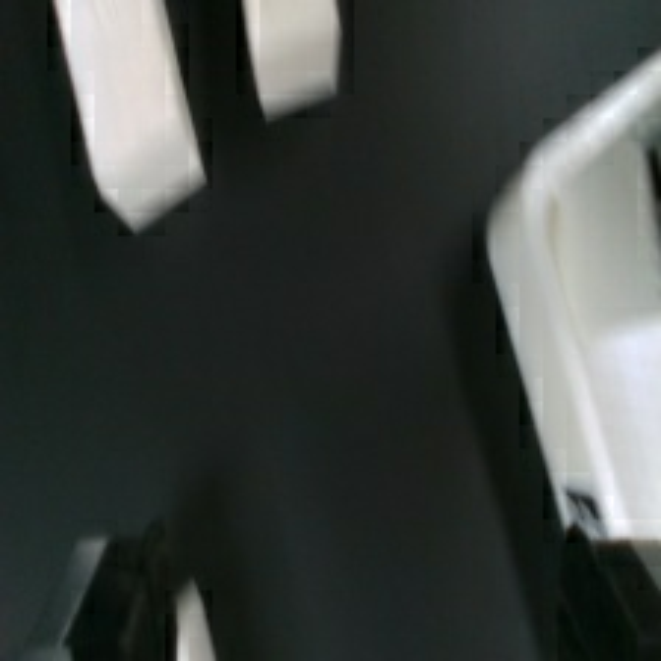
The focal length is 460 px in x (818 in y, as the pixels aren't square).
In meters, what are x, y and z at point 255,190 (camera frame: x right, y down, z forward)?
(-0.032, -0.031, 0.187)

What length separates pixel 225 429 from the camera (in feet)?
0.599

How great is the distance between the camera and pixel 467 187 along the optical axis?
0.624 ft

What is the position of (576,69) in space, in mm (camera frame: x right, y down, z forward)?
(100, -60, 194)

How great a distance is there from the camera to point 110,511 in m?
0.180

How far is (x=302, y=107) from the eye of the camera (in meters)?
0.190

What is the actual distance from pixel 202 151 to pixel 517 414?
0.140 meters

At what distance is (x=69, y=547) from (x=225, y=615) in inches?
2.41

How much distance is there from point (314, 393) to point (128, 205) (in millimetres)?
83

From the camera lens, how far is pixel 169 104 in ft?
0.528

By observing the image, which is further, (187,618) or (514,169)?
(514,169)

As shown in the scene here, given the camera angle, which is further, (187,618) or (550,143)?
(550,143)

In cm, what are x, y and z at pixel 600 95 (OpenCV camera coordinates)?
(11.0, -5.3, 19.4)

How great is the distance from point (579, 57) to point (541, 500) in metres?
0.104

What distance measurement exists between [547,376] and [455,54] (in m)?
0.081

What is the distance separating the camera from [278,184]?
0.188m

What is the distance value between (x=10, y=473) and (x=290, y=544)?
0.356 feet

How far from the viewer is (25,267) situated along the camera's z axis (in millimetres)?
183

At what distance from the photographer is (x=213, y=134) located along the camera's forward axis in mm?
188

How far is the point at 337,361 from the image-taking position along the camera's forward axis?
0.185m
